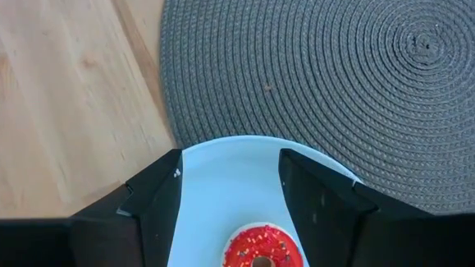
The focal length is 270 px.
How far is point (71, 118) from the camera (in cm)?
19.1
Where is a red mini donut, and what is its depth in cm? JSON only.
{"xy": [260, 241], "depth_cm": 16.1}
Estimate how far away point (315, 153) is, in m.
0.17
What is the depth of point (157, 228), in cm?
7.2
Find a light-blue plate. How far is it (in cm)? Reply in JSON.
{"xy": [231, 190], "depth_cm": 18.1}
